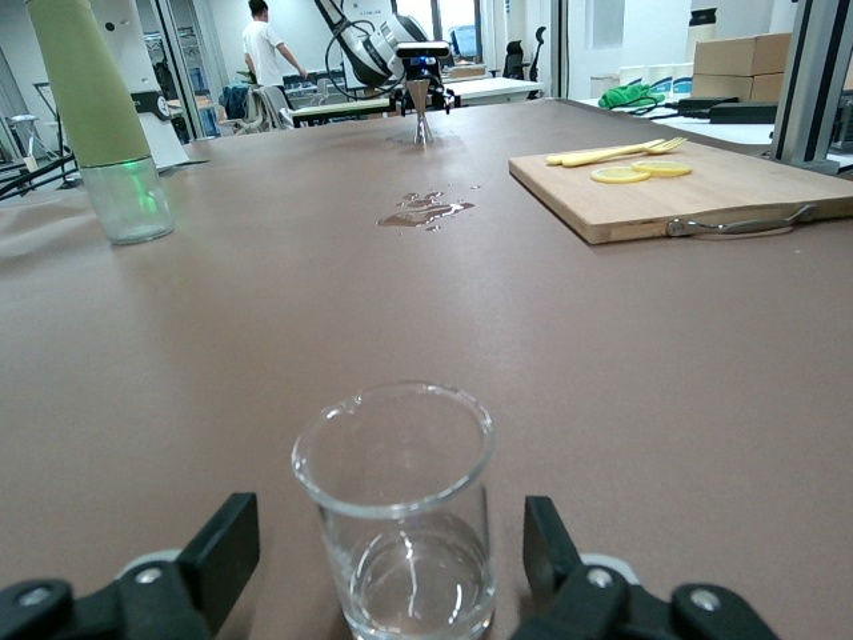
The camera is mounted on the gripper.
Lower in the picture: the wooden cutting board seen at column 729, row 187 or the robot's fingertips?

The robot's fingertips.

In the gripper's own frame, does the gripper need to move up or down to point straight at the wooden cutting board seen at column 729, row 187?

Up.

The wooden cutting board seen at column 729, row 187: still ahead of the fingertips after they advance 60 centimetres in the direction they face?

No.

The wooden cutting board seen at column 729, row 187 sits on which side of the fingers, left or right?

Right.

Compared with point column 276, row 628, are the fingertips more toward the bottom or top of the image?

Top.

